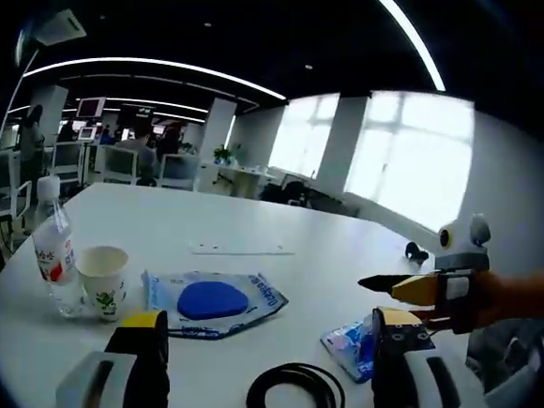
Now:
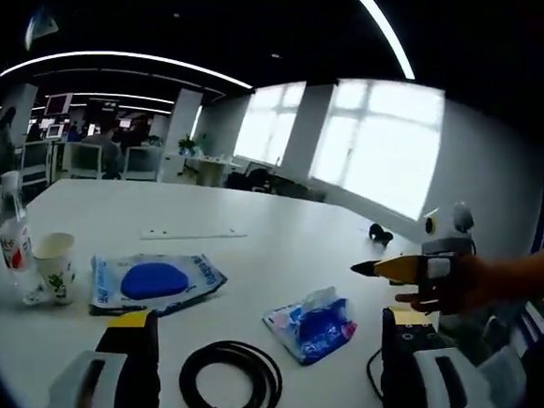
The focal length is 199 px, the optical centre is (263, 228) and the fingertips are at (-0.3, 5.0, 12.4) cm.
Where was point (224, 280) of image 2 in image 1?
[285, 302]
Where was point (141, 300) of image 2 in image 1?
[200, 321]
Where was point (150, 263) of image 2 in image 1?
[207, 281]
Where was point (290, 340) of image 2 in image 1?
[347, 360]
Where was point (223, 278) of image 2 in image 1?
[284, 299]
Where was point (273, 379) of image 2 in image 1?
[333, 399]
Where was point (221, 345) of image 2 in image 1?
[287, 367]
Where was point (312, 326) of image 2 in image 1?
[368, 347]
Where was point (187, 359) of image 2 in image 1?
[254, 381]
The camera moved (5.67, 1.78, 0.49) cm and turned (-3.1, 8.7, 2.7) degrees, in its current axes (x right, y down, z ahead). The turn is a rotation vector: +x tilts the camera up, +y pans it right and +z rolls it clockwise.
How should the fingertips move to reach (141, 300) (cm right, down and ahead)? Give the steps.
In image 1: (200, 321)
Lens distortion: too large to triangulate
Depth ≈ 22.9 cm
Right of the camera ≈ -17.3 cm
Down from the camera ≈ 10.1 cm
Offset = (right, down, depth) - fingertips = (-17.3, 10.1, 22.9) - (-0.3, 5.0, 12.4) = (-17.0, 5.1, 10.5) cm
Between the fingers? no
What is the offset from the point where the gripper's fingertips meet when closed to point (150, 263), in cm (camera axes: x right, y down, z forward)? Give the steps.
In image 1: (207, 281)
Lens distortion: too large to triangulate
Depth ≈ 29.9 cm
Right of the camera ≈ -19.5 cm
Down from the camera ≈ 5.9 cm
Offset = (right, down, depth) - fingertips = (-19.5, 5.9, 29.9) - (-0.3, 5.0, 12.4) = (-19.2, 0.9, 17.5) cm
Between the fingers? no
